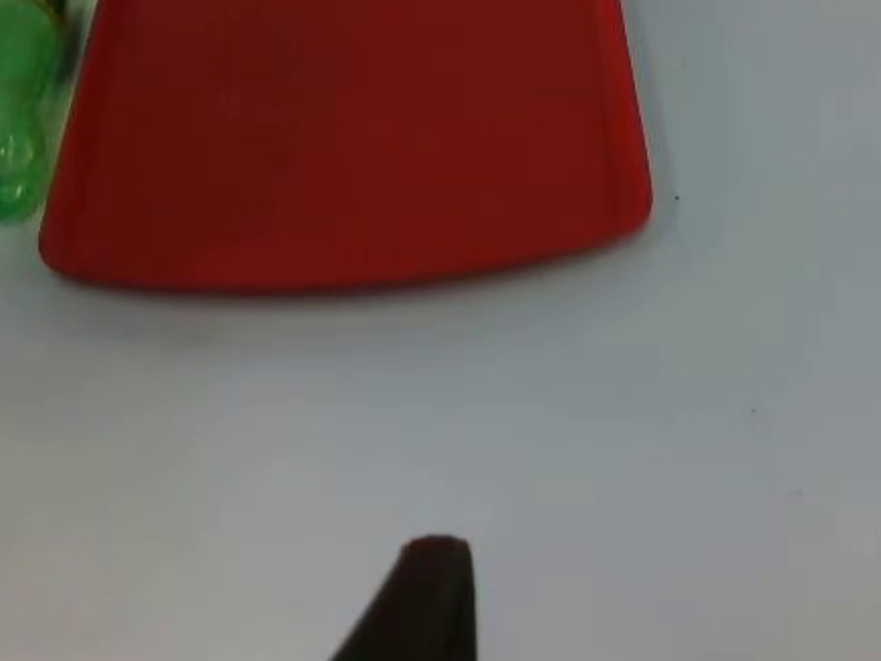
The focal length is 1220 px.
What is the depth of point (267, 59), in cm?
59.4
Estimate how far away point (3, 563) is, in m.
0.428
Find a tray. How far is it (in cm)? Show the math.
Pixel: (351, 29)
Edge pixels: (87, 45), (620, 8)
Span in pixels = sqrt((620 - 87)^2 + (45 - 8)^2) = 534 px
Physical span: about 25.6 cm
Depth = focal length * physical span / span in pixels = 1220 * 25.6 / 534 = 58.5 cm
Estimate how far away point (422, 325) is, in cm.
48.8
